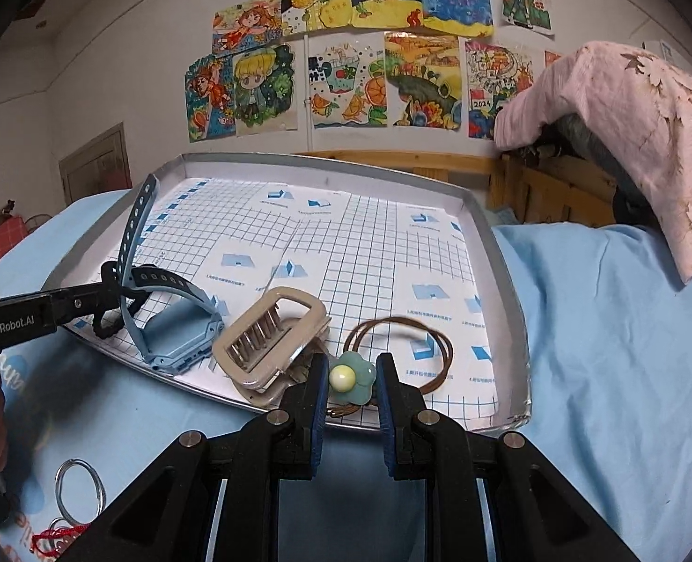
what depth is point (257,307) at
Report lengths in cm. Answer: About 15 cm.
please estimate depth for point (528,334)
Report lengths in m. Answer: It's 0.17 m away.
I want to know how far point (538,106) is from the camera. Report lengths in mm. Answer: 458 mm from the camera.
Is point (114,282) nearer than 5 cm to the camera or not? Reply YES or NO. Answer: NO
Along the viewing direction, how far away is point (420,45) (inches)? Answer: Roughly 28 in from the viewpoint.
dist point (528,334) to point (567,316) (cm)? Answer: 4 cm
